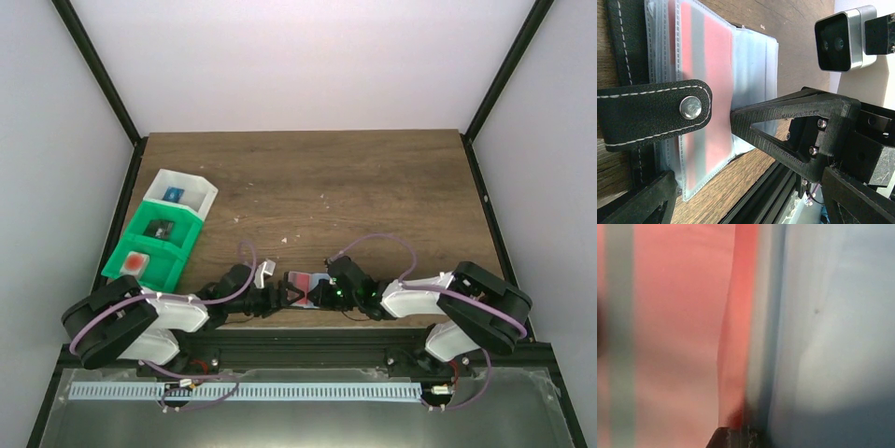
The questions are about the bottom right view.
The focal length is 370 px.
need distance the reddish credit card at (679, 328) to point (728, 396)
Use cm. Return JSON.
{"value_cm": 2.2}
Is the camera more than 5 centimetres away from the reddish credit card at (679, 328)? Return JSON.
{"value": true}
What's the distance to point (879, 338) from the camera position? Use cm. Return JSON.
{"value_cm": 6.5}
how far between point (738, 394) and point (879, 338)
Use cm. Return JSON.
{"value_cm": 3.8}
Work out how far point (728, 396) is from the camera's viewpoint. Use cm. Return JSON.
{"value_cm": 9.1}
